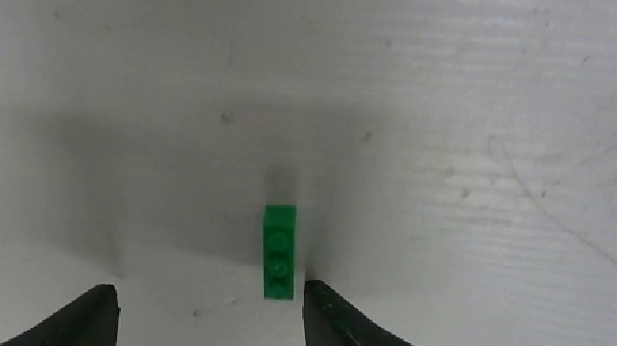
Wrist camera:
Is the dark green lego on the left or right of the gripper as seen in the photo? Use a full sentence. With respect to the fingers, the dark green lego is located on the right.
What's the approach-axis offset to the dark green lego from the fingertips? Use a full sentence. Along where the gripper points, the separation between its tips and the dark green lego is 6 millimetres.
